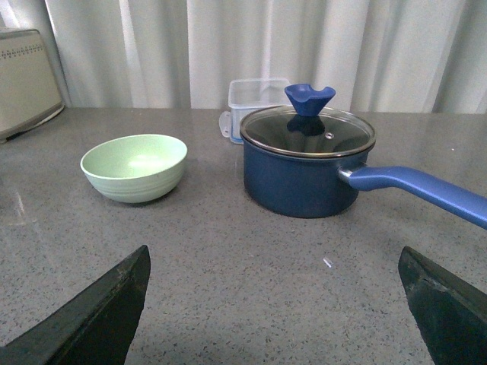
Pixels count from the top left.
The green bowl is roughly 11.9 cm across.
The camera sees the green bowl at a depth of 44.8 cm.
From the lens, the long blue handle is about 25.9 cm away.
